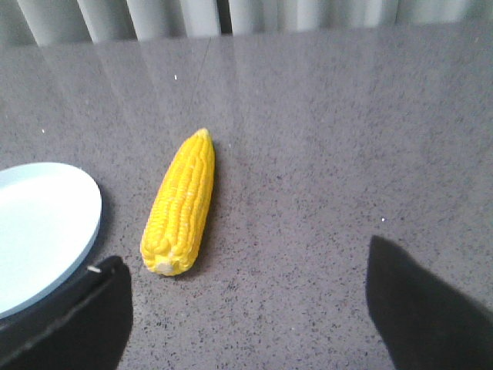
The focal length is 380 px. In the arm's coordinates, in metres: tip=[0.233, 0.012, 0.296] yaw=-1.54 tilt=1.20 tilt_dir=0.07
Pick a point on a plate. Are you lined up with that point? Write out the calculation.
Plate: at (50, 200)
Going straight down, the gripper lands: below the picture
Error right in the picture ≈ -0.230 m
Error up in the picture ≈ 0.222 m
Picture right, in the arm's axes = (cos(yaw), sin(yaw)) = (cos(-1.54), sin(-1.54)) = (0.031, -1.000)
Picture up, in the arm's axes = (-sin(yaw), cos(yaw)) = (1.000, 0.031)
Move = error right × picture right + error up × picture up = -0.230 × (0.031, -1.000) + 0.222 × (1.000, 0.031) = (0.215, 0.237) m
Goal = tip + move = (0.233, 0.012) + (0.215, 0.237) = (0.448, 0.249) m
Length of the move = √(0.215² + 0.237²) = 0.320 m
Lined up (within 0.02 m)? 0.320 ≥ 0.02, so no
